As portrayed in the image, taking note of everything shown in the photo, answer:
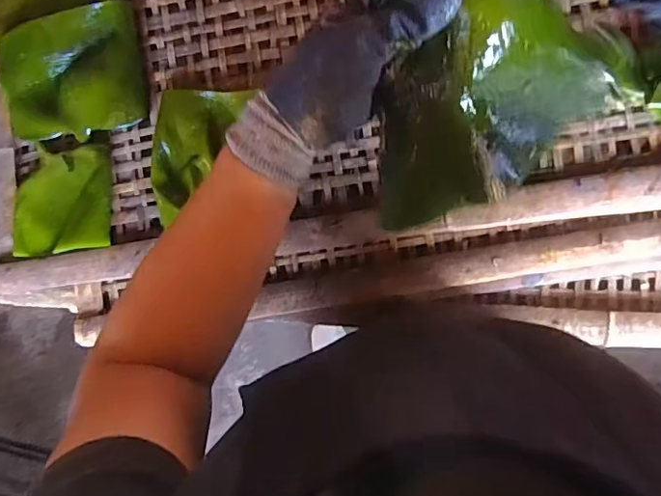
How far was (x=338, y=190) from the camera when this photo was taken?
570 millimetres

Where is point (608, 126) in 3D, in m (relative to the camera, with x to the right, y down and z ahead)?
(0.278, -0.124, 0.560)

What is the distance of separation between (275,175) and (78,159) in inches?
12.53

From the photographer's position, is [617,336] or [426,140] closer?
[426,140]

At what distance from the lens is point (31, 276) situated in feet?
1.892

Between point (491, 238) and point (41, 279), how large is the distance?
0.501 meters

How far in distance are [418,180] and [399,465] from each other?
24.2 centimetres

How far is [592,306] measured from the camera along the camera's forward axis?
2.207ft

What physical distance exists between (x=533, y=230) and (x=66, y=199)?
0.521 meters

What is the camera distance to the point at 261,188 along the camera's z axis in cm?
36.8

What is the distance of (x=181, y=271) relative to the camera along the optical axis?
1.137ft

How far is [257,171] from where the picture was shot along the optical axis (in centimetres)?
36.3

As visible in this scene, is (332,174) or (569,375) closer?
(569,375)

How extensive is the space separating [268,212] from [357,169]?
212 mm

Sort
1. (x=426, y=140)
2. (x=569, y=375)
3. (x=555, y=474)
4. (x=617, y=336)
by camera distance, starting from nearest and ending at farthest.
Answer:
1. (x=555, y=474)
2. (x=569, y=375)
3. (x=426, y=140)
4. (x=617, y=336)

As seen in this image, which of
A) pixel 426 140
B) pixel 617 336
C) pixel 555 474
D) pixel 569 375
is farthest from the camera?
pixel 617 336

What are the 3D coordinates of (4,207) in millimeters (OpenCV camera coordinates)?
(-374, -47, 589)

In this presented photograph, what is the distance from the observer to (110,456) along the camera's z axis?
0.928 feet

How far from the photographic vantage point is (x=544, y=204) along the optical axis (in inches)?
21.78

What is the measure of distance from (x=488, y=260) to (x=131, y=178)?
404 mm

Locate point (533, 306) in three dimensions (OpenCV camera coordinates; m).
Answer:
(0.238, 0.067, 0.664)

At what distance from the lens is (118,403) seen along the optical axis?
0.325 meters
